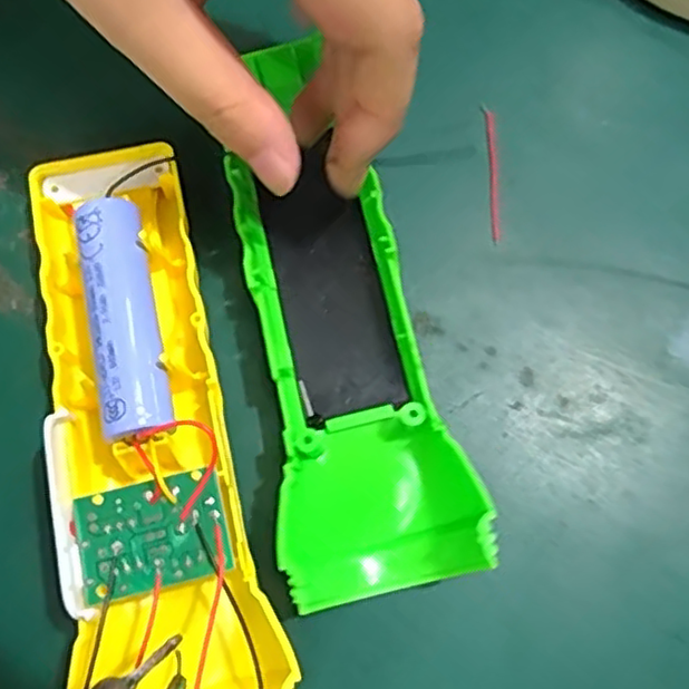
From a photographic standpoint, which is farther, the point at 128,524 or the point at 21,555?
the point at 21,555

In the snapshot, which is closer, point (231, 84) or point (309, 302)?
point (231, 84)

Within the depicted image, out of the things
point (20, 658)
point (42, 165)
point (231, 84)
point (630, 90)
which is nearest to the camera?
point (231, 84)

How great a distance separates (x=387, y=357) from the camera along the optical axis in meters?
0.202

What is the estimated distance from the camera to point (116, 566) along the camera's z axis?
0.553 feet

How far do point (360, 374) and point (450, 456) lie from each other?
0.121ft

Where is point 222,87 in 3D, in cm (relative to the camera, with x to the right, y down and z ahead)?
(-2.8, -5.9, 16.4)

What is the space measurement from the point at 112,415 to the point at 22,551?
0.056m

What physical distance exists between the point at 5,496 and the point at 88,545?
0.046 m

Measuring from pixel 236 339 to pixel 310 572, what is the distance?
0.239 ft

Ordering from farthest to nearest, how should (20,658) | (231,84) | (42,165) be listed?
(42,165) → (20,658) → (231,84)

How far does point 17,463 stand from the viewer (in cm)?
20.2

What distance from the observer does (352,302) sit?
20.8cm

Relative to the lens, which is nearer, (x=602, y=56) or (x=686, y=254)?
(x=686, y=254)

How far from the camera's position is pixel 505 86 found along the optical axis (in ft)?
0.793

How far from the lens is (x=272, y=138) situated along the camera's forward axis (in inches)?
6.72

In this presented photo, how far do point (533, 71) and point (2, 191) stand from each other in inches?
7.06

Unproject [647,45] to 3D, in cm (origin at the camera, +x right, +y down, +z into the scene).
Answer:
(10.6, -10.5, 24.8)

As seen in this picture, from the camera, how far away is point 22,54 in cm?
23.7

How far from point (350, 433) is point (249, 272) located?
53 mm

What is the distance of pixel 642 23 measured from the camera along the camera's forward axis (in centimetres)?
25.0

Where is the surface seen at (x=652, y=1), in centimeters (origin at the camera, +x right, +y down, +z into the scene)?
(10.8, -12.0, 24.9)

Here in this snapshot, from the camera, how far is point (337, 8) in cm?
14.9
